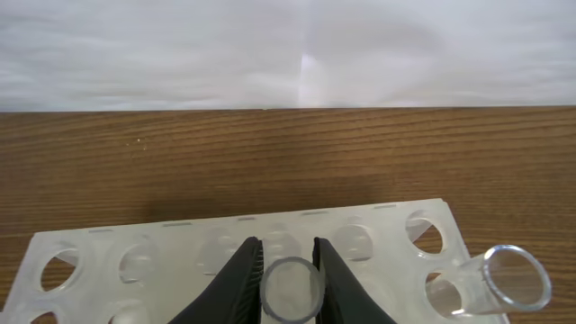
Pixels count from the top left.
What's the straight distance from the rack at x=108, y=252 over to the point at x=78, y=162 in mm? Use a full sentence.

From the rack at x=108, y=252 to the point at x=78, y=162 it is 175 millimetres.

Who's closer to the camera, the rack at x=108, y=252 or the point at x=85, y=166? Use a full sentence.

Of the rack at x=108, y=252 and the point at x=85, y=166, the camera is closer to the rack at x=108, y=252.

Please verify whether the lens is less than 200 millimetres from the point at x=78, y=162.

No.

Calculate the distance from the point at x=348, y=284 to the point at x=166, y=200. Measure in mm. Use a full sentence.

distance from the point at x=348, y=284 to the point at x=166, y=200 is roughly 196 millimetres

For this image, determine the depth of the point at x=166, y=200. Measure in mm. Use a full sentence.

The estimated depth of the point at x=166, y=200 from the camera is 235 millimetres.

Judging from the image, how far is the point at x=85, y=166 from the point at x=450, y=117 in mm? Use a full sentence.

From the point at x=85, y=166 to the point at x=450, y=117 it is 343 millimetres.

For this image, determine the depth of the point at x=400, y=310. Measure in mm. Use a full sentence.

The point at x=400, y=310 lies at roughly 113 millimetres from the camera.

